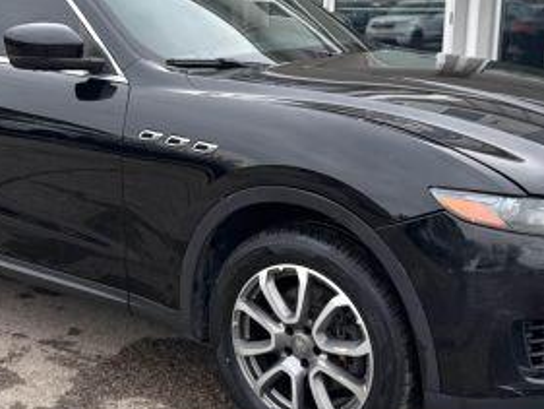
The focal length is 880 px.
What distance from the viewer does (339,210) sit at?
109 inches

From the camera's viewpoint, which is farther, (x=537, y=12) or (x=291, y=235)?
(x=537, y=12)

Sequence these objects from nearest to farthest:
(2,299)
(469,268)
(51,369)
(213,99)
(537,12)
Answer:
1. (469,268)
2. (213,99)
3. (51,369)
4. (2,299)
5. (537,12)

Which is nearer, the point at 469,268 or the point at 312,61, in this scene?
the point at 469,268

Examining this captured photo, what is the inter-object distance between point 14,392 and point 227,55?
5.17 ft

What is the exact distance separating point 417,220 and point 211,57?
121cm

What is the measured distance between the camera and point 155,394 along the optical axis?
11.4 feet

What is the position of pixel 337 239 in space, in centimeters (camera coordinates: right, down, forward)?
(21, 11, 286)

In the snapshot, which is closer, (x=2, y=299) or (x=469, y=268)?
(x=469, y=268)

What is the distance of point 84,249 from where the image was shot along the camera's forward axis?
3.48 m

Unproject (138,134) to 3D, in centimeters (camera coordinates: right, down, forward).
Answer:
(-49, -26, 322)

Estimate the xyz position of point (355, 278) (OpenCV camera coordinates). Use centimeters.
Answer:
(26, 23, 276)

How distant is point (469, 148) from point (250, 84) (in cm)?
87

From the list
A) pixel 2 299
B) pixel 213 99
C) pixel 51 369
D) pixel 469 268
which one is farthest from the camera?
pixel 2 299

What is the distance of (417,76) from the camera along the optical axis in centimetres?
339

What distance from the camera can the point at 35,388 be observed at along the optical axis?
3.51m

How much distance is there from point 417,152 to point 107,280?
1.40 metres

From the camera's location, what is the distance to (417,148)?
8.84 ft

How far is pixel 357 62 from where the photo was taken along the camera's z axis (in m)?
3.66

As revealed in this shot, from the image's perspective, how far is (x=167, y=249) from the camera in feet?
10.6

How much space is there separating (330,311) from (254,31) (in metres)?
1.42

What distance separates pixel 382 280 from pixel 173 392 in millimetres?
1146

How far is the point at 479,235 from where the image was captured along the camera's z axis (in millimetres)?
2568
